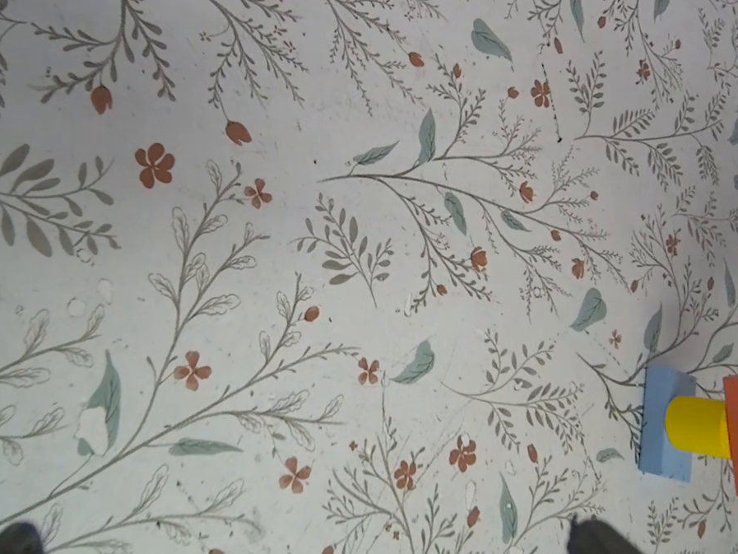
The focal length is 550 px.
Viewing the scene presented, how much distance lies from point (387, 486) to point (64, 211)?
0.594 ft

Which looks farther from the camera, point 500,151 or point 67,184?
point 500,151

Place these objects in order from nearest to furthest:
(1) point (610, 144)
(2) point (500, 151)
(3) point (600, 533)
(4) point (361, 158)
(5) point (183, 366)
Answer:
(3) point (600, 533)
(5) point (183, 366)
(4) point (361, 158)
(2) point (500, 151)
(1) point (610, 144)

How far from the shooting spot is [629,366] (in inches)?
14.47

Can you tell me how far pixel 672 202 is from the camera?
0.406 metres

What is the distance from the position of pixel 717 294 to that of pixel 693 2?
21.0cm

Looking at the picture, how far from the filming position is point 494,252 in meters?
0.314

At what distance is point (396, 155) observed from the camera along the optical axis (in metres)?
0.283

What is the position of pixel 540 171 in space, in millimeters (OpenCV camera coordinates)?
(100, -60, 338)

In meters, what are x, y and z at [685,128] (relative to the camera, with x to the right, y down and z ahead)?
(0.228, -0.103, 0.422)

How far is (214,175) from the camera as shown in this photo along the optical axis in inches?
9.08

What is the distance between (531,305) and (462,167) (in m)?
0.084

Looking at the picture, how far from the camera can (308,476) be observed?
0.247 m

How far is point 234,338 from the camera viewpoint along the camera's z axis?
23.2cm

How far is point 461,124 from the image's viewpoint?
1.009ft

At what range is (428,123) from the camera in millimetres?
295

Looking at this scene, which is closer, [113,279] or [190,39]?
[113,279]

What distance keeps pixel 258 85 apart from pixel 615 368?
0.874 feet

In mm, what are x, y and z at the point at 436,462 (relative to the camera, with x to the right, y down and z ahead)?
(31, 84, 284)

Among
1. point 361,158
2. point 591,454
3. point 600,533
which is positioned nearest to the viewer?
point 600,533

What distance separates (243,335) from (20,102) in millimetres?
120

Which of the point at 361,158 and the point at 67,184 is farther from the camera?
the point at 361,158

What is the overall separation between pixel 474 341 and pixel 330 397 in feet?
0.291
